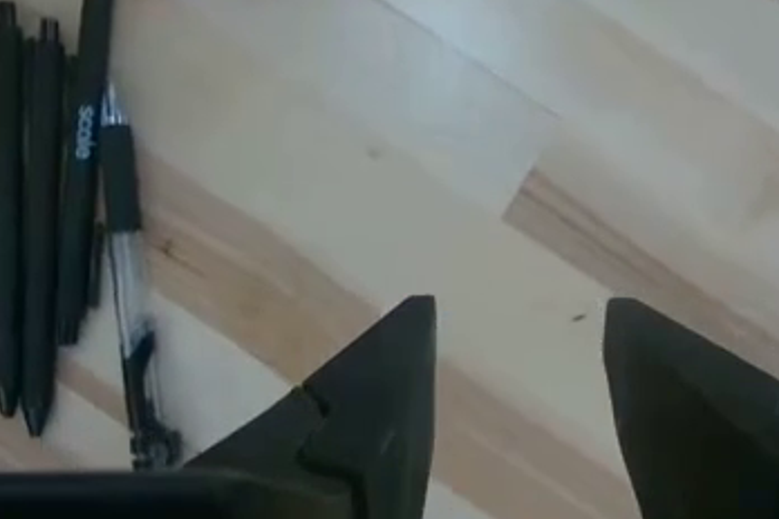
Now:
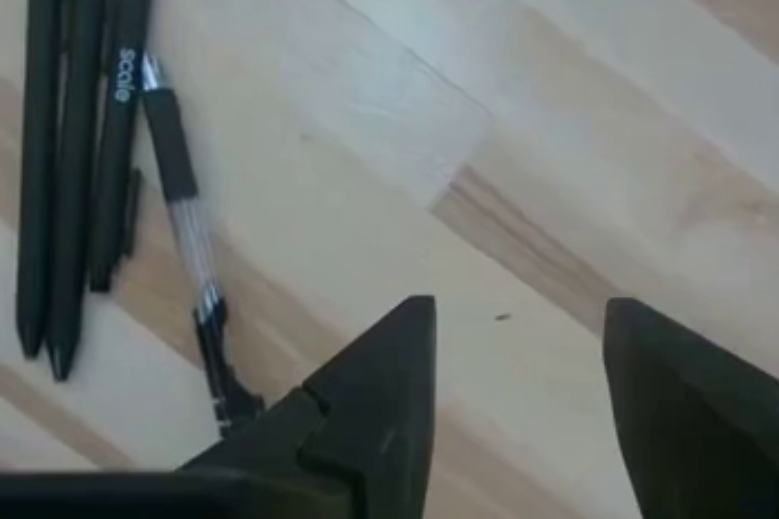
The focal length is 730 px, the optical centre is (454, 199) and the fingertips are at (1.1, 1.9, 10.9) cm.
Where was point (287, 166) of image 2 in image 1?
[358, 181]
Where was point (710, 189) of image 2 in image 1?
out of view
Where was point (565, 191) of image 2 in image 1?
[634, 189]
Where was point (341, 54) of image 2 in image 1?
[407, 69]
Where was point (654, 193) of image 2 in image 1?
[725, 186]
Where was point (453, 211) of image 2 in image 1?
[524, 216]
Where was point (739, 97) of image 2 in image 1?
out of view
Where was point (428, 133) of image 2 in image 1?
[495, 140]
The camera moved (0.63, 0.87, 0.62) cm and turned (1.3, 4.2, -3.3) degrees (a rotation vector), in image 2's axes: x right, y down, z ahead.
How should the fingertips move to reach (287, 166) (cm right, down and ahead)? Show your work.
In image 1: (358, 181)
Lens distortion: small
Without the rotation = (358, 181) rotated by (-1.3, -4.2, 3.3) degrees = (304, 190)
Parallax in y = 190 - 166 = 24 px
Pixels from centre = 190 - 199 = -9 px
Depth = (focal length · move down - pixels from centre · move ahead) / parallax = (730 · 0.87 - (-9) · 0.62) / 24 = (635.1 - (-5.58)) / 24 = 640.68 / 24 = 26.7 cm
Right of the camera = (x - centre x) · depth / focal length = (287 - 454) · 26.7 / 730 = -6.1 cm
Down from the camera = (y - centre y) · depth / focal length = (166 - 199) · 26.7 / 730 = -1.2 cm
From the fingertips = (right, down, depth) - fingertips = (-6.1, -1.2, 26.7) - (1.1, 1.9, 10.9) = (-7.2, -3.1, 15.8) cm
Is that point where the fingertips would close? no
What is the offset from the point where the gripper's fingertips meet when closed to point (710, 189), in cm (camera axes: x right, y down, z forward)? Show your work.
In image 1: out of view, so can't triangulate
Depth ≈ 28.0 cm
Right of the camera = (x - centre x) · depth / focal length = (710 - 454) · 28.0 / 730 = 9.8 cm
Down from the camera = (y - centre y) · depth / focal length = (189 - 199) · 28.0 / 730 = -0.4 cm
From the fingertips = (right, down, depth) - fingertips = (9.8, -0.4, 28.0) - (1.1, 1.9, 10.9) = (8.7, -2.3, 17.1) cm
Is that point where the fingertips would close? no
